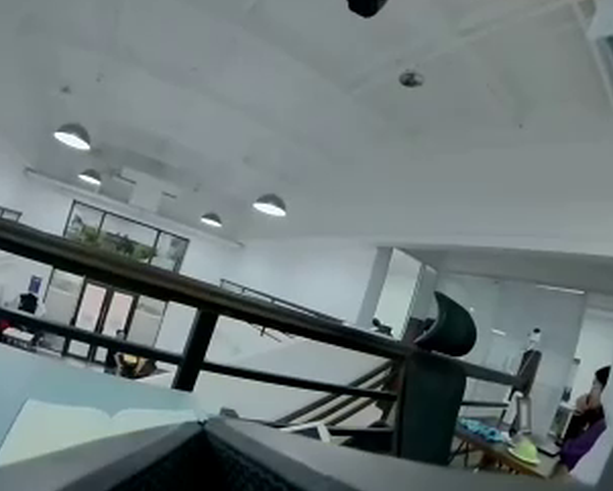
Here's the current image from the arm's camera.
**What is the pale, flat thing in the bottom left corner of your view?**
It looks like an open book or notebook with blank-looking pages.

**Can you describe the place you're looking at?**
I'm looking at a bright indoor space with white walls and a high white ceiling, seen at a tilt. A dark railing crosses the view, with glass doors and windows beyond it on the left. On the right there is a dark chair, with a cluttered table and glass partitions further back.

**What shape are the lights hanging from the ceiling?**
They are dome-shaped, like upside-down bowls.

**Going by depth from the camera, is the point seen at (x=68, y=424) the nearer one relative to the point at (x=74, y=190)? Reply YES or NO.**
YES

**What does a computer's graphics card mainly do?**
It processes and produces the images that are shown on the screen.

**How far off is the point at (x=17, y=318) from whoever took this picture in feet?**
1.7 feet

